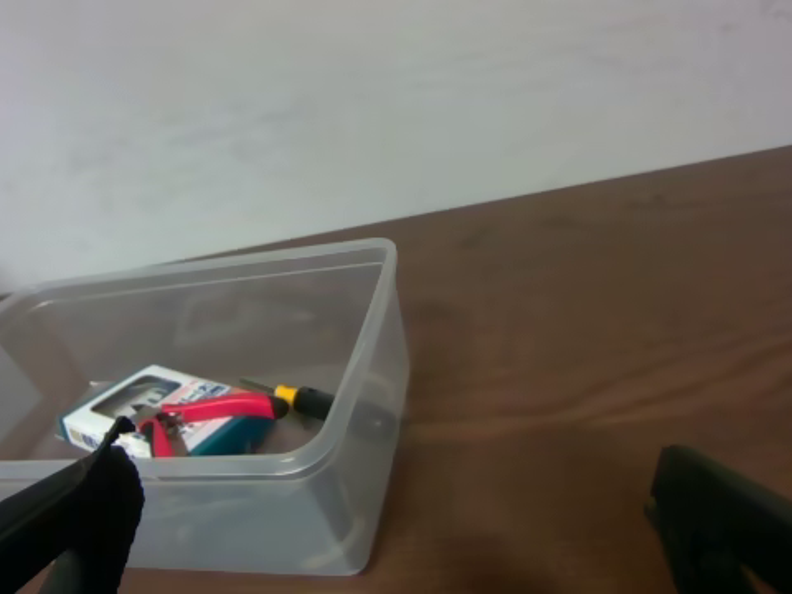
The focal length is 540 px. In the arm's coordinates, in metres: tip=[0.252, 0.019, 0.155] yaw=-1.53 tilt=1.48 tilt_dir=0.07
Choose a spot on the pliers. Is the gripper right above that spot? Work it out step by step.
Pliers: pixel (246, 405)
Going straight down, the gripper lands: below the image
Error right in the image: about -0.134 m
Error up in the image: about 0.203 m
Image right, in the arm's axes = (cos(yaw), sin(yaw)) = (cos(-1.53), sin(-1.53)) = (0.041, -0.999)
Image up, in the arm's axes = (-sin(yaw), cos(yaw)) = (0.999, 0.041)
Move = error right * image right + error up * image up = -0.134 * (0.041, -0.999) + 0.203 * (0.999, 0.041) = (0.197, 0.142) m
Goal = tip + move = (0.252, 0.019) + (0.197, 0.142) = (0.449, 0.161) m
Distance to move = sqrt(0.197^2 + 0.142^2) = 0.243 m
Lined up (within 0.02 m)? 0.243 >= 0.02, so no
